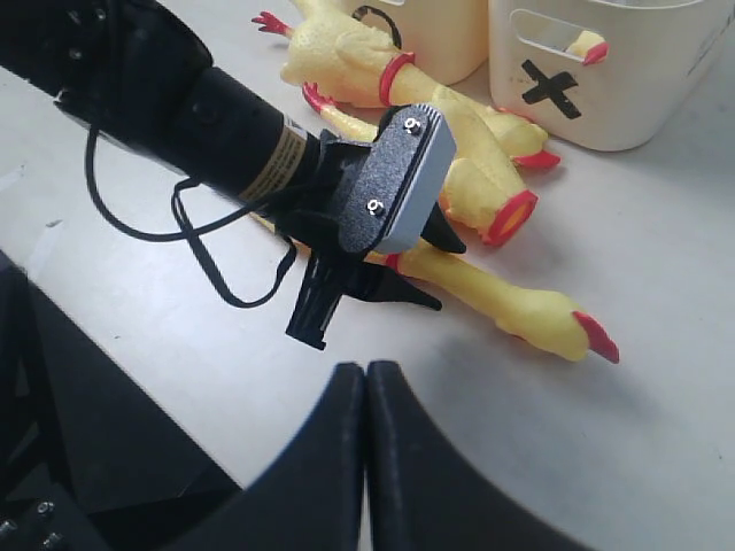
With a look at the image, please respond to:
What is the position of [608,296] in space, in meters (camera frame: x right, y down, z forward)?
(0.175, 0.032, 0.410)

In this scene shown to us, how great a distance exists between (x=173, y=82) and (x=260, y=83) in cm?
38.8

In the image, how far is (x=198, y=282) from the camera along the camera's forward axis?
468 millimetres

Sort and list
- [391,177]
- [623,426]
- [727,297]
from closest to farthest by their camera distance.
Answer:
1. [391,177]
2. [623,426]
3. [727,297]

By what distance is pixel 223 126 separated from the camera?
262 millimetres

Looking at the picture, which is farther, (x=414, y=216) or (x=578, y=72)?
(x=578, y=72)

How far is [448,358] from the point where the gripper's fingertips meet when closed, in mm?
289

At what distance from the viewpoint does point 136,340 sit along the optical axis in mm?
444

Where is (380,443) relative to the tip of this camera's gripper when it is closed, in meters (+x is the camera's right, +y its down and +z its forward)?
(0.003, -0.003, -0.035)

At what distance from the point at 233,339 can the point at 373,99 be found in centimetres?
25.4

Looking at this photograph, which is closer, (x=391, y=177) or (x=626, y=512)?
(x=391, y=177)

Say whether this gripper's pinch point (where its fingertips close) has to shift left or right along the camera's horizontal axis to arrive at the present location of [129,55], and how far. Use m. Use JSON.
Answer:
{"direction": "left", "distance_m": 0.095}

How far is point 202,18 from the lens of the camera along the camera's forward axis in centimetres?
70.8

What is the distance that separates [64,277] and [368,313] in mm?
270

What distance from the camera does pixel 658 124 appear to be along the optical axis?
47.1cm

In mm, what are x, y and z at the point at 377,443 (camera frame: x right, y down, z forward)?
(2, 29, 86)

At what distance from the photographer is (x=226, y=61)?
2.126 ft

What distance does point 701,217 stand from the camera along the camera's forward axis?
438 millimetres

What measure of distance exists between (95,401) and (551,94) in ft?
1.584

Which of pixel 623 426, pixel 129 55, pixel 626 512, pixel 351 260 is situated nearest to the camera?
pixel 129 55

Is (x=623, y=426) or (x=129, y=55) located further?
(x=623, y=426)

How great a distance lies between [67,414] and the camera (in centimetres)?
53.8

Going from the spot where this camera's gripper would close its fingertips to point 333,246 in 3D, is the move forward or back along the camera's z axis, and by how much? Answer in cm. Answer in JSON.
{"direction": "forward", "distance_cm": 16.6}

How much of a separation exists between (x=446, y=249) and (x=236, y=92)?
0.177 meters

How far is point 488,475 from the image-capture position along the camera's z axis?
35.1 cm

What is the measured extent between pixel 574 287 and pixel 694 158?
164mm

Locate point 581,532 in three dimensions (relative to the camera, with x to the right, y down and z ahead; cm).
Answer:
(12.4, 16.0, 32.7)
